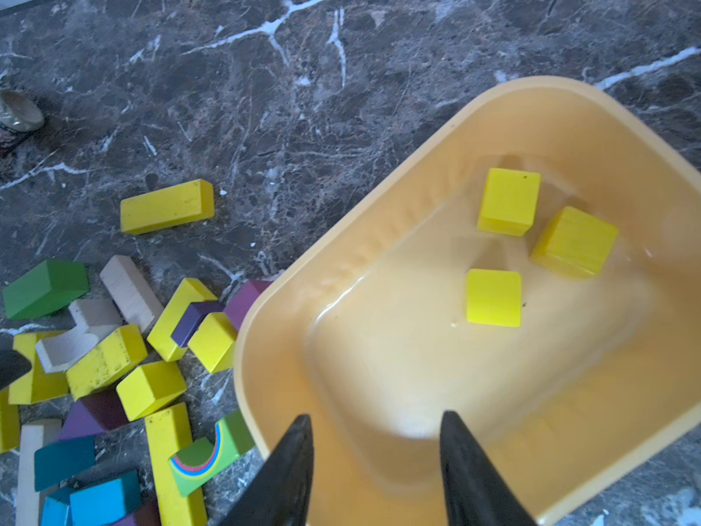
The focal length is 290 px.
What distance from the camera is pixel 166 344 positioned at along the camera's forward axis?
0.263 m

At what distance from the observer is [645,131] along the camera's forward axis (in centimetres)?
12.2

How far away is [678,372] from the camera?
12.3 cm

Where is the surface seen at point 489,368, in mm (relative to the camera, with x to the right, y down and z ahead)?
(93, 65, 189)

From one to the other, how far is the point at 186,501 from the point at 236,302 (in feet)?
0.497

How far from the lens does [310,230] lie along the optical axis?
9.72 inches

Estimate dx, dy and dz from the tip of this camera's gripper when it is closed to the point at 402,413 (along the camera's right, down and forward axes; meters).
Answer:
(0.028, 0.048, 0.110)

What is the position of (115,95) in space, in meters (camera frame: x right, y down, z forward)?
(-0.250, -0.167, 0.336)

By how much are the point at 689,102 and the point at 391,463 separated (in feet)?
0.969

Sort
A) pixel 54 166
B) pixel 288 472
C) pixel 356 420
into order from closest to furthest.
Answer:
1. pixel 288 472
2. pixel 356 420
3. pixel 54 166

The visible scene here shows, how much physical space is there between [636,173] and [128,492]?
41.7cm

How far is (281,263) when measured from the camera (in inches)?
9.94

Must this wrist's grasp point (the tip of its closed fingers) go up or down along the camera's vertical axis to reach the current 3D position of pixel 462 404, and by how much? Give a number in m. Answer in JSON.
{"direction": "down", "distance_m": 0.039}

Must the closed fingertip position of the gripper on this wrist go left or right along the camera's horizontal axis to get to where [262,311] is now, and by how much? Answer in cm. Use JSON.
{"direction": "left", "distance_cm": 6.0}

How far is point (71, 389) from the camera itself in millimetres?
291

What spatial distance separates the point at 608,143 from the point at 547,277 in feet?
0.261

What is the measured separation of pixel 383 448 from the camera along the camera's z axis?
20.6 cm

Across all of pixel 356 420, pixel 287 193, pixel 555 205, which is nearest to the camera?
pixel 555 205

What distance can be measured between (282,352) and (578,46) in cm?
28.9

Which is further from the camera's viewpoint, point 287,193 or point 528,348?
point 287,193

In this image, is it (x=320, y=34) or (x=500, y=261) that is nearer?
(x=500, y=261)

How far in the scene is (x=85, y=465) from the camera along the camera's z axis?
0.287 m

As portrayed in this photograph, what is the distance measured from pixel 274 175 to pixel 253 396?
0.547ft

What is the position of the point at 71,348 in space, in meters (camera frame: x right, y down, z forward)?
(-0.256, 0.073, 0.296)

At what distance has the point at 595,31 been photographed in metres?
0.191

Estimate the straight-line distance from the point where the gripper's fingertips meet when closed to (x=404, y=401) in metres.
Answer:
0.121

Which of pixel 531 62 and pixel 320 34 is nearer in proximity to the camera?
pixel 531 62
